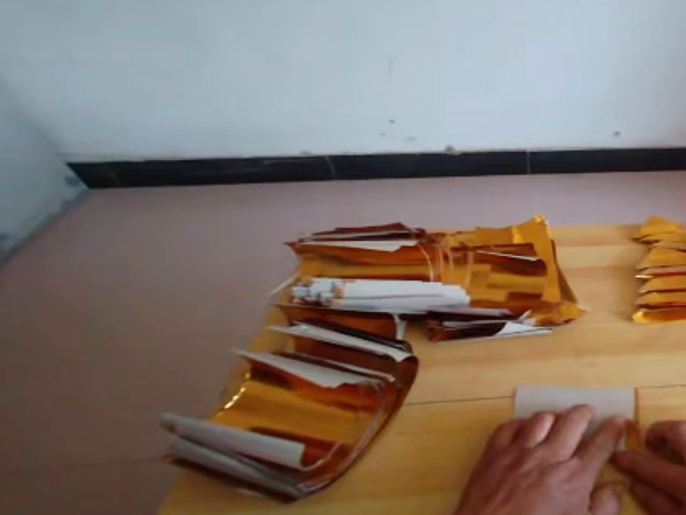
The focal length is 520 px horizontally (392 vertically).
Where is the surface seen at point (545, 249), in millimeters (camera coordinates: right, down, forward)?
(199, -9, 531)

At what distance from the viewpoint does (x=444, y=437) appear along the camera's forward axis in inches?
16.94

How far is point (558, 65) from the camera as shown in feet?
4.514

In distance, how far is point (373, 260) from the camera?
0.611 m

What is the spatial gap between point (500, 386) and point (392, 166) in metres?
1.484

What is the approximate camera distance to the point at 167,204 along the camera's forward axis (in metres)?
2.281

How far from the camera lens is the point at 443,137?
1.616 m

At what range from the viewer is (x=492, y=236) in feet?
1.870

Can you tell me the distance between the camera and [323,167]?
1.844m

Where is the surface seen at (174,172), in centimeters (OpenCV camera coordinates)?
(-48.0, -36.1, 202.7)

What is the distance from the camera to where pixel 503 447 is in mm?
370

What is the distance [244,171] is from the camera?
6.461 ft

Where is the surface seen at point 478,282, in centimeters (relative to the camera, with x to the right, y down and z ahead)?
(13.7, 3.9, 57.7)

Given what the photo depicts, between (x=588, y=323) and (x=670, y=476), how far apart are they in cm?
20.1

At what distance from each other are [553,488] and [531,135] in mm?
1467
